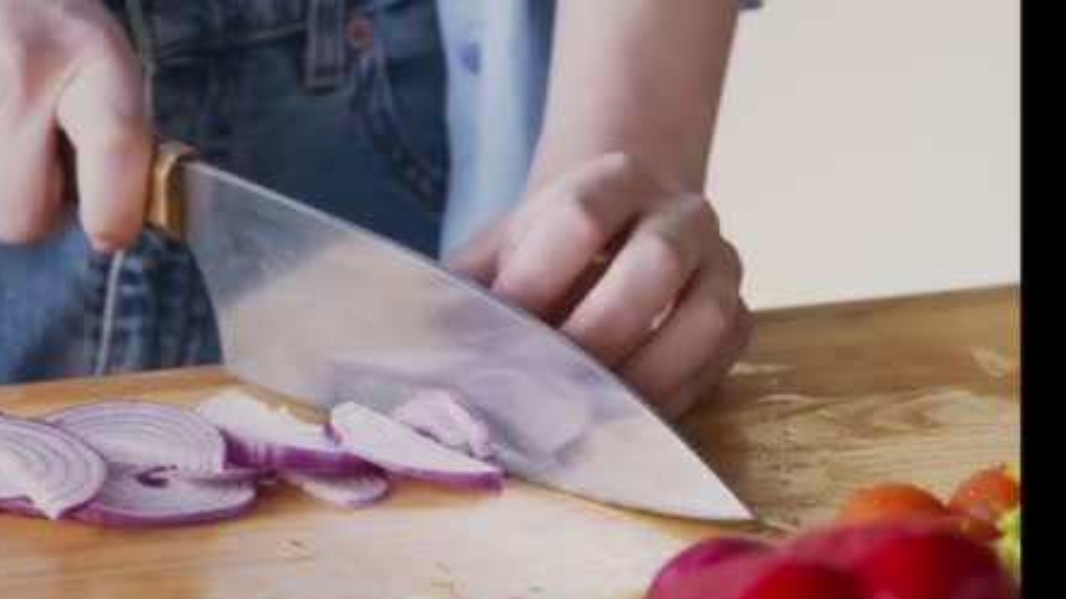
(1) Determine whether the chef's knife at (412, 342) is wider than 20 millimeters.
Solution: Yes.
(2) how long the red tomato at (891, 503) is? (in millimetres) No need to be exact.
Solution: 30
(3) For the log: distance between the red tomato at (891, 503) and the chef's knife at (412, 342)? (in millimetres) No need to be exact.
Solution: 184
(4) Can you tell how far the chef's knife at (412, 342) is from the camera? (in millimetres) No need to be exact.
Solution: 1045
